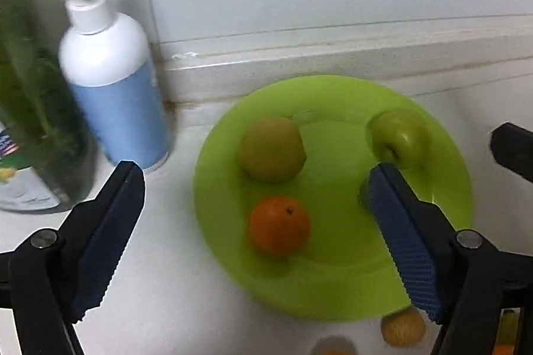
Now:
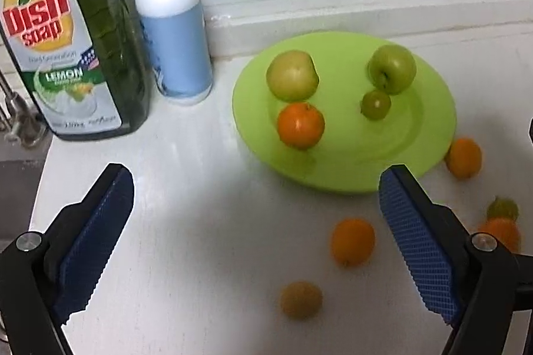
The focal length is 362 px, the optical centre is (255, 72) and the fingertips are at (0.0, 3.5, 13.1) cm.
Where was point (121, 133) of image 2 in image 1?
[62, 209]
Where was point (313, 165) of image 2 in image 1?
[294, 279]
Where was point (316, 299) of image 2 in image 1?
out of view
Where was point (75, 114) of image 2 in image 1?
[3, 194]
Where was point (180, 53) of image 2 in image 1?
[125, 122]
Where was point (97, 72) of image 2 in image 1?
[17, 157]
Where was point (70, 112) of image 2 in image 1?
out of view
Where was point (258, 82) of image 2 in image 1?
[228, 152]
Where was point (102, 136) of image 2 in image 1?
[40, 212]
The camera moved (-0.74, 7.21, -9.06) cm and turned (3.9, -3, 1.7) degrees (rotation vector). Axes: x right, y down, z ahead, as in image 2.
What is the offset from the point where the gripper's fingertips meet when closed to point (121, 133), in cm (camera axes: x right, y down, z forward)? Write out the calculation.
Match in image 1: (62, 209)
Lens distortion: too large to triangulate
Depth: about 33.8 cm
Right of the camera: about -13.3 cm
Down from the camera: about 6.1 cm
Offset = (right, down, depth) - fingertips = (-13.3, 6.1, 33.8) - (0.0, 3.5, 13.1) = (-13.3, 2.6, 20.7) cm
Between the fingers? no
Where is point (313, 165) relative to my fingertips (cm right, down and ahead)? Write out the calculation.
Match in image 1: (294, 279)
Lens distortion: too large to triangulate
Depth: about 29.0 cm
Right of the camera: about 4.8 cm
Down from the camera: about 7.7 cm
Offset = (right, down, depth) - fingertips = (4.8, 7.7, 29.0) - (0.0, 3.5, 13.1) = (4.8, 4.2, 15.9) cm
Between the fingers? no
